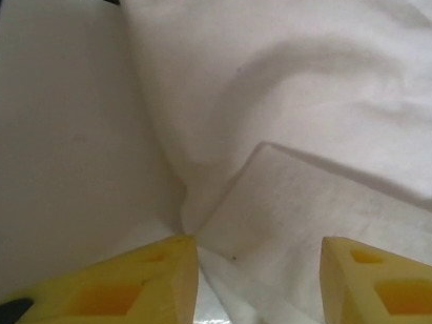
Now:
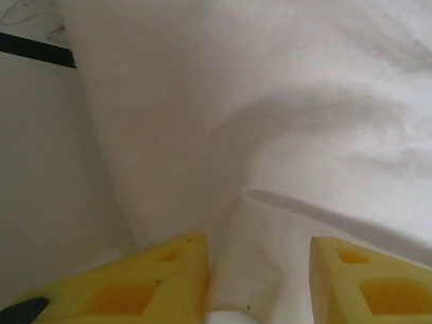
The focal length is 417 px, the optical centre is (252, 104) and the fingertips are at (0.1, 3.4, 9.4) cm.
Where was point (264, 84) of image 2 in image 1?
[282, 30]
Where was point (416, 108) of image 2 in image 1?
[412, 65]
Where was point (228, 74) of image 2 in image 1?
[251, 17]
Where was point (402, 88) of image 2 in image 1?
[400, 44]
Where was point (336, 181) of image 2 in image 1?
[345, 125]
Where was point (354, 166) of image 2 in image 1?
[360, 112]
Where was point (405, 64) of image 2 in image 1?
[402, 21]
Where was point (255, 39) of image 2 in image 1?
out of view
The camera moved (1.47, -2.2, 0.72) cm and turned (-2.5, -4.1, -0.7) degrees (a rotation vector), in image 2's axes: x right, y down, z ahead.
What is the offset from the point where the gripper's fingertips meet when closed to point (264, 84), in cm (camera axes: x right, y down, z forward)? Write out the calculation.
Match in image 1: (282, 30)
Lens distortion: small
Without the rotation = (282, 30) rotated by (2.5, 4.1, 0.7) degrees = (314, 11)
Shift in y = 11 - 84 = -73 px
Pixels from centre = 11 - 104 = -93 px
Depth = (focal length × move down - pixels from centre × move ahead) / shift = (417 × (-2.2) - (-93) × 0.72) / (-73) = (-917.4 - (-66.96)) / (-73) = -850.44 / (-73) = 11.6 cm
Right of the camera = (x - centre x) × depth / focal length = (264 - 252) × 11.6 / 417 = 0.3 cm
Down from the camera = (y - centre y) × depth / focal length = (84 - 104) × 11.6 / 417 = -0.6 cm
Offset = (right, down, depth) - fingertips = (0.3, -0.6, 11.6) - (0.1, 3.4, 9.4) = (0.2, -4.0, 2.2) cm
Would closing now pinch that exact spot? no
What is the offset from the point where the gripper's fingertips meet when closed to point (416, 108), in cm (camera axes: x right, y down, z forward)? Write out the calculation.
Match in image 1: (412, 65)
Lens distortion: small
Without the rotation = (412, 65) rotated by (2.5, 4.1, 0.7) degrees = (449, 47)
Shift in y = 47 - 108 = -61 px
Pixels from centre = 47 - 104 = -57 px
Depth = (focal length × move down - pixels from centre × move ahead) / shift = (417 × (-2.2) - (-57) × 0.72) / (-61) = (-917.4 - (-41.04)) / (-61) = -876.36 / (-61) = 14.4 cm
Right of the camera = (x - centre x) × depth / focal length = (416 - 252) × 14.4 / 417 = 5.7 cm
Down from the camera = (y - centre y) × depth / focal length = (108 - 104) × 14.4 / 417 = 0.1 cm
Offset = (right, down, depth) - fingertips = (5.7, 0.1, 14.4) - (0.1, 3.4, 9.4) = (5.6, -3.3, 5.0) cm
Would closing now pinch that exact spot? no
